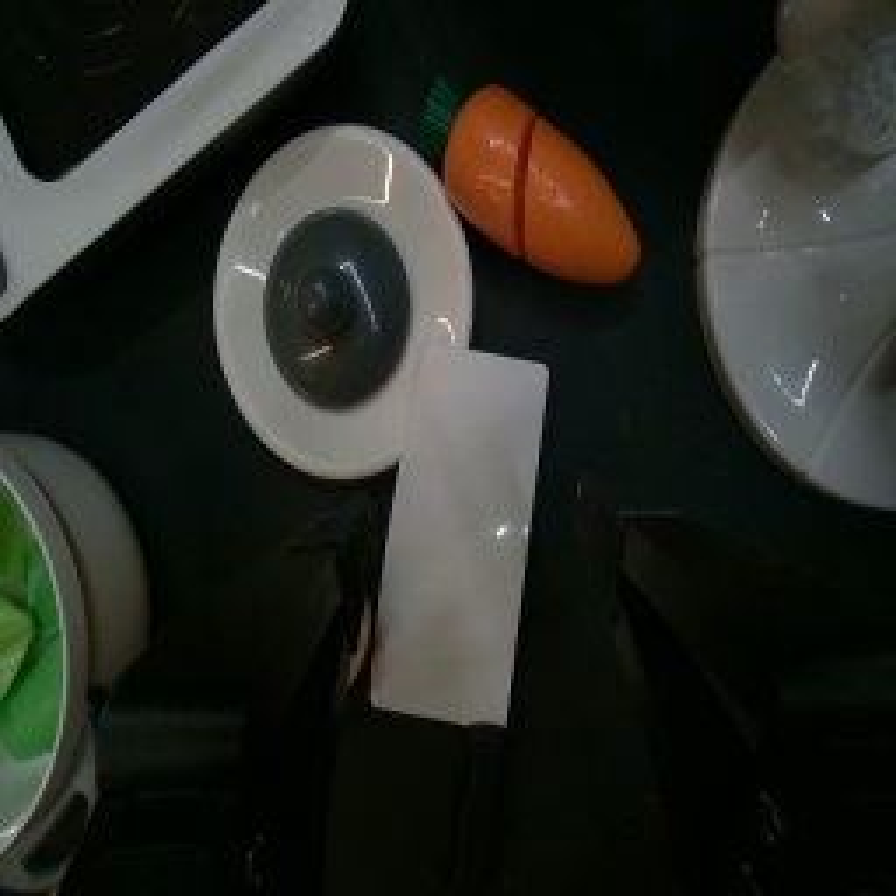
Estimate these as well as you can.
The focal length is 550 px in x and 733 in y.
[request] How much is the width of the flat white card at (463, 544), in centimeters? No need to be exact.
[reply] ~5 cm
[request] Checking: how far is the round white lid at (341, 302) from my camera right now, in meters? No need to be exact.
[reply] ~0.20 m
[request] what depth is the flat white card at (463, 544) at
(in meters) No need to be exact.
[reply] ~0.21 m
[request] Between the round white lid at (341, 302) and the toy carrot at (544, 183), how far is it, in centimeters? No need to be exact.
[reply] ~8 cm
